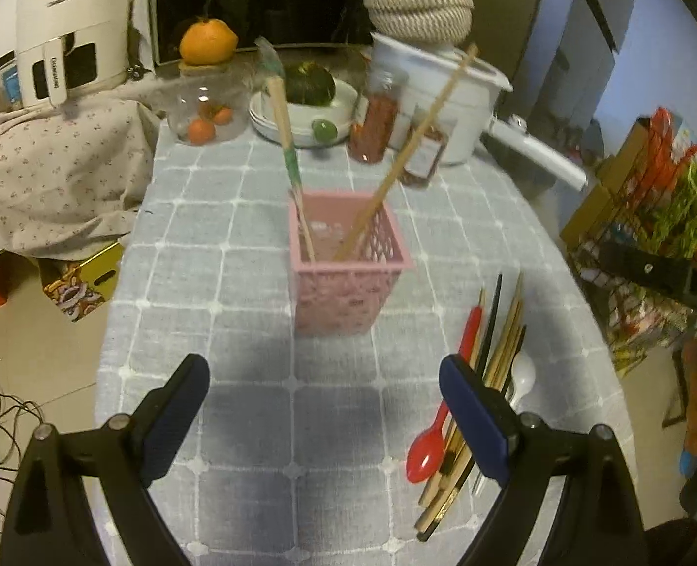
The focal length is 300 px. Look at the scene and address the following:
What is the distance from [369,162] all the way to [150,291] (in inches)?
13.40

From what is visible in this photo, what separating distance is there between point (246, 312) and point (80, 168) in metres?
0.424

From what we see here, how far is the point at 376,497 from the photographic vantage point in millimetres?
186

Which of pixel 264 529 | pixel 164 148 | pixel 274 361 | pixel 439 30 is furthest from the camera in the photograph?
pixel 164 148

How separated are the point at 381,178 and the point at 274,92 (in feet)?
0.908

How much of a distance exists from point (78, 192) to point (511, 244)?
71.3cm

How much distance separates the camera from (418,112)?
0.328 meters

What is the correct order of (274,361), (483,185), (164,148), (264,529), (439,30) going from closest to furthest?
(264,529)
(274,361)
(439,30)
(164,148)
(483,185)

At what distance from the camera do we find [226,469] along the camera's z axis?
0.580ft

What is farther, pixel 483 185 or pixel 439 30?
pixel 483 185

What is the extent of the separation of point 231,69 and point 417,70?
0.267 meters

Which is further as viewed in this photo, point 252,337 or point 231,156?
point 231,156

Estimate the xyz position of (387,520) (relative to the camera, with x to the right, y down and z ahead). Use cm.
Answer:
(3.4, 17.9, 17.5)

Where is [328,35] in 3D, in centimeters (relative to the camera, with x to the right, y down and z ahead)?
(-2.7, -47.6, 43.7)

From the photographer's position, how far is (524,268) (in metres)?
0.364

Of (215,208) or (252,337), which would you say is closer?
(252,337)

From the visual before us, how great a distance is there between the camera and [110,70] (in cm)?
29.8

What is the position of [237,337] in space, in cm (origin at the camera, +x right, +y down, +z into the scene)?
(-9.3, 4.7, 24.1)

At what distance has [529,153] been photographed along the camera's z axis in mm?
409

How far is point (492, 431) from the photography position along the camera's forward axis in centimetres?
7.2

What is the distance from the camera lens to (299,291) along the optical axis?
0.644ft

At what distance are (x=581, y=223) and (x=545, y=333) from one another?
0.932 metres

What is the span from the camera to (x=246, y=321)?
0.251 m
